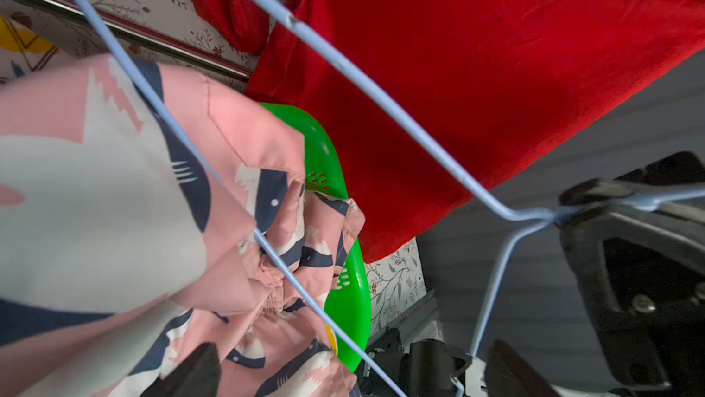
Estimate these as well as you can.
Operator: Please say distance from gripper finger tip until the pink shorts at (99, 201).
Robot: Around 3.5 inches
